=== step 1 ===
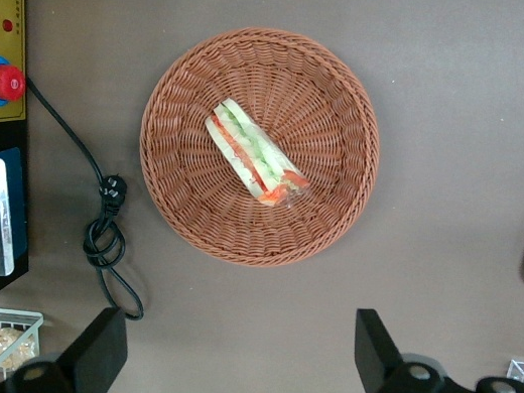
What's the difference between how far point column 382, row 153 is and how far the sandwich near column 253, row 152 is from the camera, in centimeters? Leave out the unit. 8.6
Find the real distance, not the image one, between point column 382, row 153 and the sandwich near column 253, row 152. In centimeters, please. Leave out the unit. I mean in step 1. 19.2
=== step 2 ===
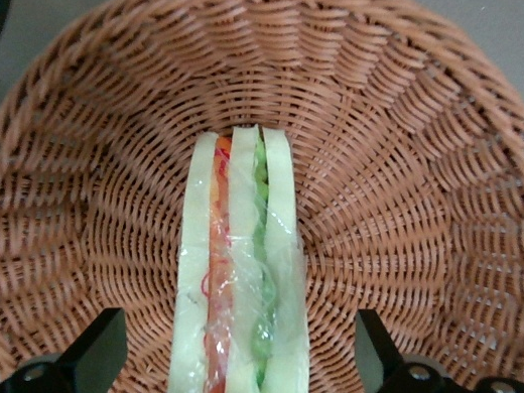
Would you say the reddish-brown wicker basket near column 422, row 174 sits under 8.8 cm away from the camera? Nope
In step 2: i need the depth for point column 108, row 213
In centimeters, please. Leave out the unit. 23.5
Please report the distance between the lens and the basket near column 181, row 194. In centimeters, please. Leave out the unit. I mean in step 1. 53.0
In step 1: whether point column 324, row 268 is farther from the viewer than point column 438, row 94 Yep
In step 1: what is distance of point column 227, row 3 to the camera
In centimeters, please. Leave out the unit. 48.8
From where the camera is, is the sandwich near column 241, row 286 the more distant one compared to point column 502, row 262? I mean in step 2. Nope
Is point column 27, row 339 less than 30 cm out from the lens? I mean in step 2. Yep
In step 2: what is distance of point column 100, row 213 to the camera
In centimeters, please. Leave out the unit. 23.6
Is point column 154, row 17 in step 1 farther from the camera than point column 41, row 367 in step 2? Yep
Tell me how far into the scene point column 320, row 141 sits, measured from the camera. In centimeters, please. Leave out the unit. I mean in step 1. 50.7
